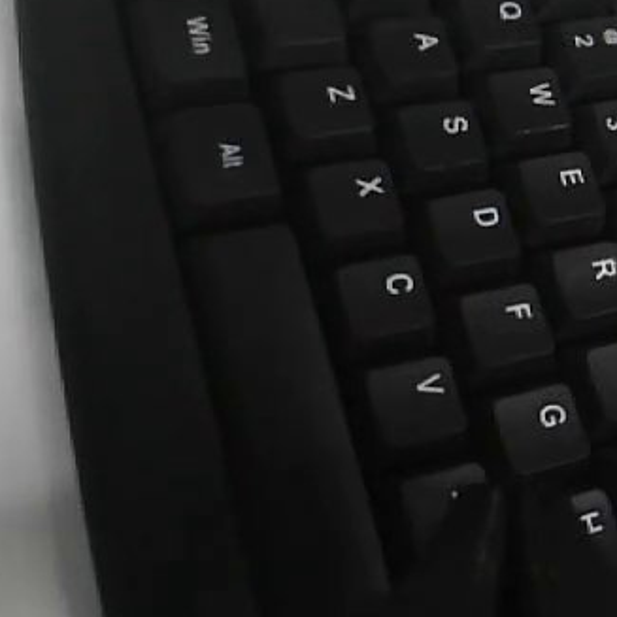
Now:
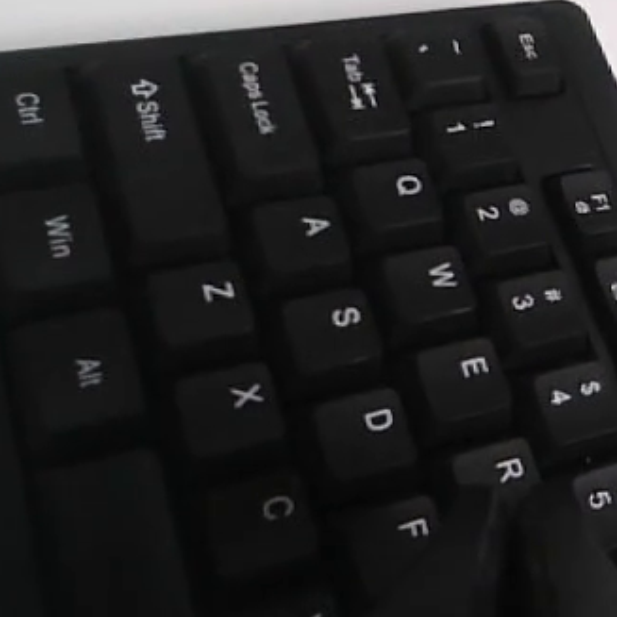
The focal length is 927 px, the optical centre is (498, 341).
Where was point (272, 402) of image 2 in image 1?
[392, 194]
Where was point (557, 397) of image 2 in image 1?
out of view
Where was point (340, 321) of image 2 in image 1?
[450, 128]
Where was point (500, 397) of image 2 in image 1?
[595, 206]
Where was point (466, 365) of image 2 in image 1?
[564, 174]
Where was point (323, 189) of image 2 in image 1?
[432, 10]
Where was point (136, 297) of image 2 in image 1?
[268, 95]
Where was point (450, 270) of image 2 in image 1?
[548, 90]
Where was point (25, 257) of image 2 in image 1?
[170, 52]
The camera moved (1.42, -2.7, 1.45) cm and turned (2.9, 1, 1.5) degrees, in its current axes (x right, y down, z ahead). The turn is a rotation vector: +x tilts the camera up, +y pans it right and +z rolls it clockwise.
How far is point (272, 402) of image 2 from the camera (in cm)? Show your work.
Match in image 1: (392, 194)
Lens distortion: small
Corrected for the turn = (392, 194) rotated by (-2.9, -1, -1.5) degrees = (373, 245)
Parallax in y = 245 − 402 = -157 px
Pixels from centre = 245 − 341 = -96 px
Depth = (focal length × move down − pixels from centre × move ahead) / parallax = (927 × (-2.7) − (-96) × 1.45) / (-157) = (-2502.9 − (-139.2)) / (-157) = -2363.7 / (-157) = 15.1 cm
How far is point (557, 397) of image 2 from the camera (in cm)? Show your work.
Match in image 1: out of view, so can't triangulate
Depth ≈ 16.5 cm
